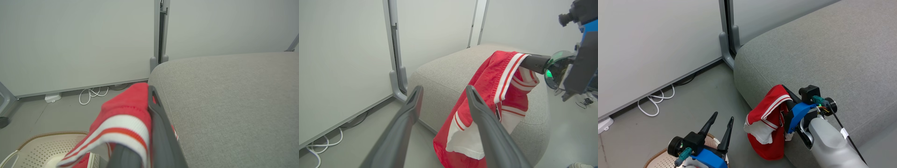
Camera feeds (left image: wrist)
Query: What is the distance between the camera and the spot at [271, 98] (millimetres)?
Result: It's roughly 256 mm from the lens.
Query: Figure out whether the basket seen at [46, 135] or the spot at [218, 102] is nearer the camera.
Result: The spot at [218, 102], by the look of it.
Query: Depth estimate for the spot at [274, 113], please. I need it in millimetres.
Result: I'd say 224 mm.
Query: Taking the spot at [225, 104] as the closer one, how much farther is the spot at [218, 21] (millimetres)?
Result: Close to 382 mm.
Query: distance camera the spot at [256, 76]
I need it in millimetres.
Result: Its depth is about 323 mm.
Query: Estimate the camera's range to the spot at [175, 38]. I need it in millimetres.
Result: Its depth is about 663 mm.
